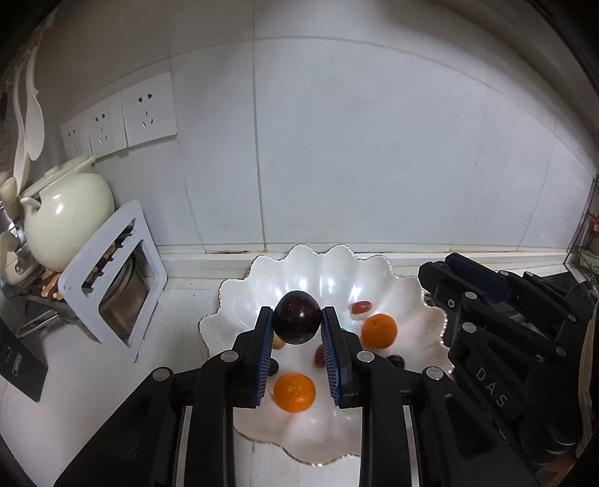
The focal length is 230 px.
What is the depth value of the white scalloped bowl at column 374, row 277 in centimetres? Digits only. 32.4
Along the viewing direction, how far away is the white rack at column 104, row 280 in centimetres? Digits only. 20.3
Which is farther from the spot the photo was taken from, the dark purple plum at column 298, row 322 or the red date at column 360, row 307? red date
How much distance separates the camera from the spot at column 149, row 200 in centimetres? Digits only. 30.3
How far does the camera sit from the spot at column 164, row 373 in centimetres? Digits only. 6.5
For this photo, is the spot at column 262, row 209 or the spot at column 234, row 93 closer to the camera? spot at column 234, row 93
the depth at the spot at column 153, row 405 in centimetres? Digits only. 4.9
